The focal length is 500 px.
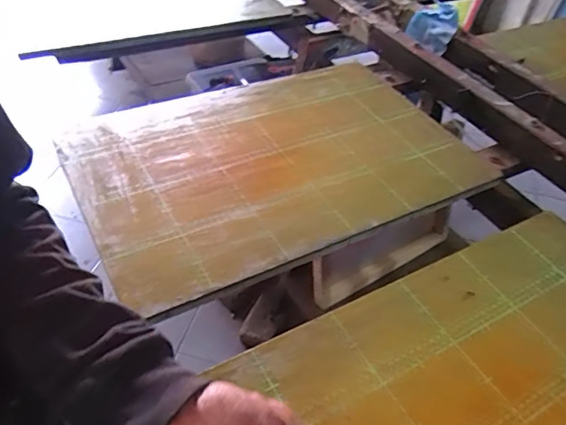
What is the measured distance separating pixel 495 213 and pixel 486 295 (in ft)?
0.90

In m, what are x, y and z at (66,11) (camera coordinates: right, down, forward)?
(-0.653, -0.606, 1.530)

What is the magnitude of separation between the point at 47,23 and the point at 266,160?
1.22 metres

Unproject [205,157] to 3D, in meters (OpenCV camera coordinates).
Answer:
(-0.114, -0.081, 0.738)

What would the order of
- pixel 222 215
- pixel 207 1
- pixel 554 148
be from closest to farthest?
pixel 222 215, pixel 554 148, pixel 207 1

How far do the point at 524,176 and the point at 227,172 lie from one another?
0.47 meters

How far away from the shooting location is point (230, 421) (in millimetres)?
283

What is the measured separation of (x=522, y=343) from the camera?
54.2cm

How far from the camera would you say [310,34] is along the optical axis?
114.4 cm

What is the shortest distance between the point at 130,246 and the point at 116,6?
3.689 feet

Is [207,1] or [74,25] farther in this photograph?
[74,25]

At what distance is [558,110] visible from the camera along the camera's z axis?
2.695 ft

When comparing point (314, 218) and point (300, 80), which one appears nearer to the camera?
point (314, 218)

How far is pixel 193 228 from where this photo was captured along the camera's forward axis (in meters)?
0.63

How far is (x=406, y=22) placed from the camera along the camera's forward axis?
107.3 cm

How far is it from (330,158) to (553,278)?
0.34 m

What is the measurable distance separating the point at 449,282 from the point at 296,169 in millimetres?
267

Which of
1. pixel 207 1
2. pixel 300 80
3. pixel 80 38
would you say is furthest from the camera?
pixel 80 38

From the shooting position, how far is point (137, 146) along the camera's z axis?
0.73 metres

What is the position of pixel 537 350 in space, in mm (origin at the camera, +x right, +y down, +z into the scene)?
(275, 150, 533)

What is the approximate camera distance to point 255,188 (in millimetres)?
693

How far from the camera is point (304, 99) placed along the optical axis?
2.785ft

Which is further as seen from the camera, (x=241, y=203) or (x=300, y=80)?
(x=300, y=80)
